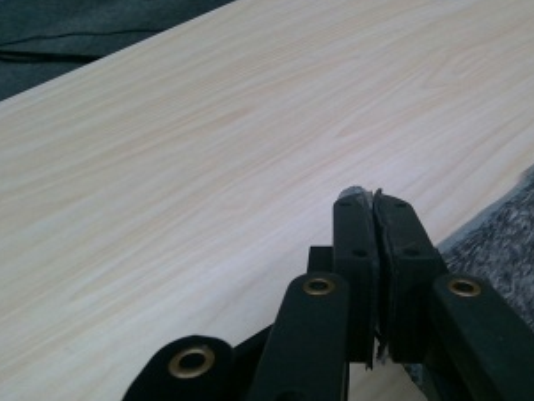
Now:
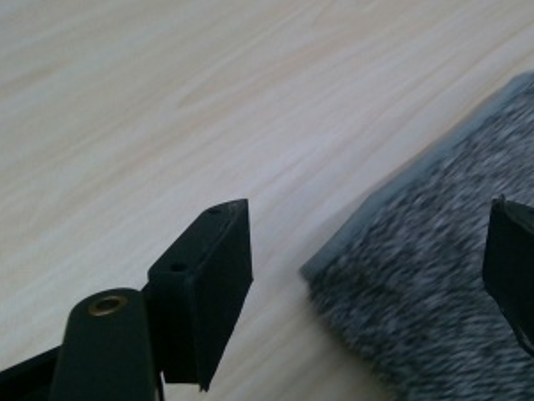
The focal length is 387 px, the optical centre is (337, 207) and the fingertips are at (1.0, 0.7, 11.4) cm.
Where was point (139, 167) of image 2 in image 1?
[314, 176]
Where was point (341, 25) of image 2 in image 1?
[443, 87]
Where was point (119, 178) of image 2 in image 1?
[301, 182]
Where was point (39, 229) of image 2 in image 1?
[252, 212]
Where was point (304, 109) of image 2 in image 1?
[421, 143]
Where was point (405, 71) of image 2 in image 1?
[489, 121]
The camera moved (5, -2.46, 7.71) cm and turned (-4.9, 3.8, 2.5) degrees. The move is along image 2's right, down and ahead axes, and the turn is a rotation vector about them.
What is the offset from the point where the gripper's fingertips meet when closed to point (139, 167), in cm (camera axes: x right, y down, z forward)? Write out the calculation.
Match in image 1: (314, 176)
Lens distortion: small
Without the rotation = (314, 176) rotated by (4.9, -3.8, -2.5) degrees = (286, 144)
Parallax in x = 286 - 139 = 147 px
Pixels from centre = 286 - 337 = -51 px
Depth = (focal length × move right - pixels from centre × move ahead) / parallax = (387 × 5 - (-51) × 7.71) / 147 = (1935 - (-393.21)) / 147 = 2328.21 / 147 = 15.8 cm
Right of the camera = (x - centre x) × depth / focal length = (139 - 337) × 15.8 / 387 = -8.1 cm
Down from the camera = (y - centre y) × depth / focal length = (167 - 207) × 15.8 / 387 = -1.6 cm
Offset = (right, down, depth) - fingertips = (-8.1, -1.6, 15.8) - (1.0, 0.7, 11.4) = (-9.1, -2.3, 4.4) cm
Would closing now pinch that exact spot? no
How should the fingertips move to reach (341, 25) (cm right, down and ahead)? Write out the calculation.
Match in image 1: (443, 87)
Lens distortion: small
Without the rotation = (443, 87) rotated by (4.9, -3.8, -2.5) degrees = (413, 48)
Parallax in x = 413 - 341 = 72 px
Pixels from centre = 413 - 337 = 76 px
Depth = (focal length × move right - pixels from centre × move ahead) / parallax = (387 × 5 - 76 × 7.71) / 72 = (1935 - 585.96) / 72 = 1349.04 / 72 = 18.7 cm
Right of the camera = (x - centre x) × depth / focal length = (341 - 337) × 18.7 / 387 = 0.2 cm
Down from the camera = (y - centre y) × depth / focal length = (25 - 207) × 18.7 / 387 = -8.8 cm
Offset = (right, down, depth) - fingertips = (0.2, -8.8, 18.7) - (1.0, 0.7, 11.4) = (-0.8, -9.5, 7.3) cm
Would closing now pinch that exact spot? no
